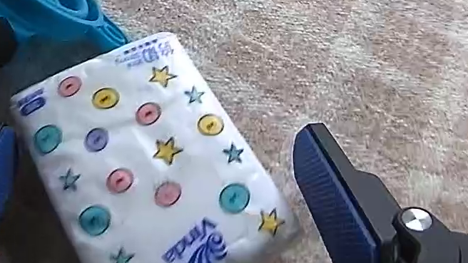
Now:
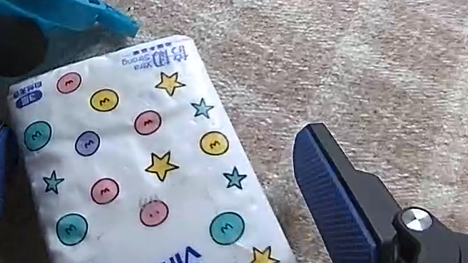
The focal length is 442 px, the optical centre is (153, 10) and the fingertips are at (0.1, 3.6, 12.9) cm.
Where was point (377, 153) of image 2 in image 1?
[369, 145]
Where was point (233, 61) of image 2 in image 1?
[237, 59]
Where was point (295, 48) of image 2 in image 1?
[293, 48]
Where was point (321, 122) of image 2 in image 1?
[319, 120]
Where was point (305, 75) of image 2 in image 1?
[303, 73]
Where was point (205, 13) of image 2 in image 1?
[211, 14]
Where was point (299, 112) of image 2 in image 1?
[298, 106]
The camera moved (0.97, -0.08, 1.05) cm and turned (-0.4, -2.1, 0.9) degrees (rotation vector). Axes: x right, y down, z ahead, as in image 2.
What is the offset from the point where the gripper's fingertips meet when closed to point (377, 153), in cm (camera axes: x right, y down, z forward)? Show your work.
Match in image 1: (369, 145)
Lens distortion: significant, but it mostly cancels in the depth
With the camera's turn undone = (369, 145) rotated by (0.4, 2.1, -0.9) degrees = (391, 141)
Shift in x = 391 - 377 = 14 px
Pixels from centre = 391 - 153 = 238 px
Depth = (focal length · move right - pixels from centre · move ahead) / shift = (442 · 0.97 - 238 · 1.05) / 14 = (428.74 - 249.9) / 14 = 178.84 / 14 = 12.8 cm
Right of the camera ≈ 7.5 cm
Down from the camera ≈ 4.8 cm
From the fingertips = (right, down, depth) - fingertips = (7.5, 4.8, 12.8) - (0.1, 3.6, 12.9) = (7.4, 1.2, -0.1) cm
Would the fingertips close on that exact spot? no
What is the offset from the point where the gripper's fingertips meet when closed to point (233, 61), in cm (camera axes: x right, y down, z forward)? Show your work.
Match in image 1: (237, 59)
Lens distortion: small
With the camera's turn undone = (237, 59) rotated by (0.4, 2.1, -0.9) degrees = (255, 55)
Shift in x = 255 - 233 = 22 px
Pixels from centre = 255 - 153 = 102 px
Depth = (focal length · move right - pixels from centre · move ahead) / shift = (442 · 0.97 - 102 · 1.05) / 22 = (428.74 - 107.1) / 22 = 321.64 / 22 = 14.6 cm
Right of the camera = (x - centre x) · depth / focal length = (233 - 153) · 14.6 / 442 = 2.6 cm
Down from the camera = (y - centre y) · depth / focal length = (61 - 10) · 14.6 / 442 = 1.7 cm
From the fingertips = (right, down, depth) - fingertips = (2.6, 1.7, 14.6) - (0.1, 3.6, 12.9) = (2.5, -1.9, 1.7) cm
Would the fingertips close on that exact spot? no
